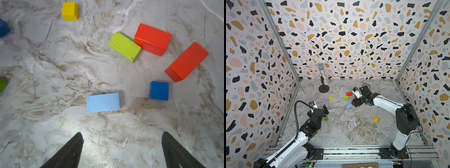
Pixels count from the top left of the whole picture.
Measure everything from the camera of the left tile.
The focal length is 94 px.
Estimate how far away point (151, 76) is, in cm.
18.6
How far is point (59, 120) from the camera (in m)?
0.19
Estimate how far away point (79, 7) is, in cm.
22.3
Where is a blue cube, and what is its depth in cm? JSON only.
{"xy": [159, 90], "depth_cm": 16.6}
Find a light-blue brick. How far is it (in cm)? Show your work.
Location: (103, 102)
Edges: (86, 104), (119, 101)
Span in the image = √((119 − 86)² + (104 − 101)²) = 33 px
Actual span ≈ 6.1 cm
Depth = focal length × actual span ÷ span in the image = 94 × 6.1 ÷ 33 = 17.4 cm
